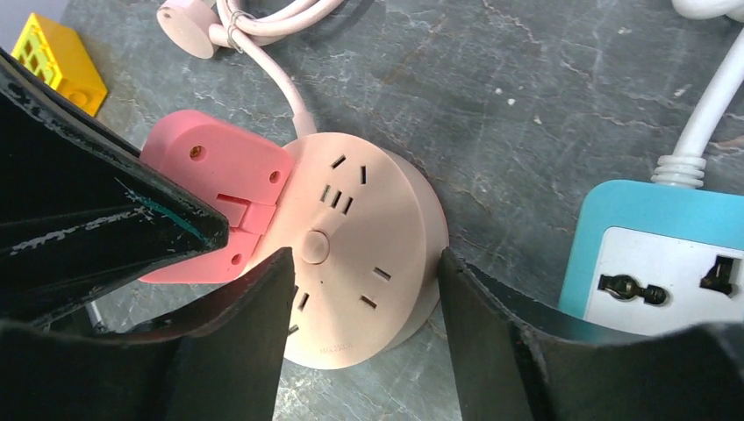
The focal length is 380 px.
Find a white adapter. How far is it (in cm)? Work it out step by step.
Position in the image: (360, 224)
Endpoints: (316, 367), (384, 150)
Apparent size = √((384 - 316)² + (367 - 150)²) = 227 px
Physical size ≈ 9.2 cm
Depth = focal length × physical size / apparent size = 380 × 9.2 / 227 = 15.4 cm
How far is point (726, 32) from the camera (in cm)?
12.6
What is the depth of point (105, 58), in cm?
31.5
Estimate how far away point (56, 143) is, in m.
0.10
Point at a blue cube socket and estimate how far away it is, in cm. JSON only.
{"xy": [685, 214], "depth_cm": 10.2}
